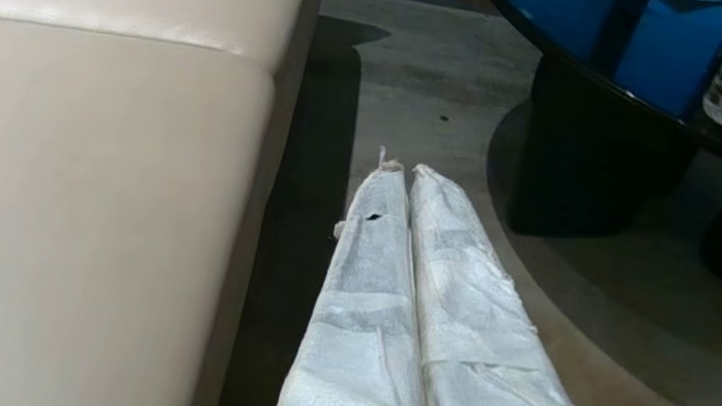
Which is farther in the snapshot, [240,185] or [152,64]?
[152,64]

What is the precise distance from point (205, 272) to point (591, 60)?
561 millimetres

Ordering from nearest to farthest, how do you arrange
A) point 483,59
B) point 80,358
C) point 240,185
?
point 80,358
point 240,185
point 483,59

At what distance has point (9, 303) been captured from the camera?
39.0 cm

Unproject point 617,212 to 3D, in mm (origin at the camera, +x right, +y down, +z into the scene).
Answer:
(465, 20, 1222)

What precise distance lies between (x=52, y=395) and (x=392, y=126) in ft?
3.807

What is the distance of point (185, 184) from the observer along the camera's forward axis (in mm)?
511

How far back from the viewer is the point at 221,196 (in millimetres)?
512

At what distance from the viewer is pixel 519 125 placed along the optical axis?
153.6 cm

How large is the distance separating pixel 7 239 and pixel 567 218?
985 millimetres

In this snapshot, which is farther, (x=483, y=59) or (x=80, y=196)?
(x=483, y=59)

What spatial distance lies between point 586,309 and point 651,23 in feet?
1.510

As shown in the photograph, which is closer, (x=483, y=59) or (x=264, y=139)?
(x=264, y=139)

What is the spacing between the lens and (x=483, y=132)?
149.4 cm

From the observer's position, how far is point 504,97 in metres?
1.632

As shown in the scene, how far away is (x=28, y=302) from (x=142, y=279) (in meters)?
0.069

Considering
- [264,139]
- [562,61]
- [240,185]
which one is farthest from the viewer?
[562,61]

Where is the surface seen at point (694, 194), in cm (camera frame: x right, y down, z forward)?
(69.7, -1.7, 141.2)

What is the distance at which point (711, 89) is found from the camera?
0.741m

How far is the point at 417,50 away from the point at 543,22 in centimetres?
91.8

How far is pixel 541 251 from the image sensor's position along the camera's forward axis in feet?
3.956

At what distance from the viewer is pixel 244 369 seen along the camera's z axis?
906mm

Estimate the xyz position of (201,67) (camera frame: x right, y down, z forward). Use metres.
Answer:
(-0.157, -0.132, 0.656)
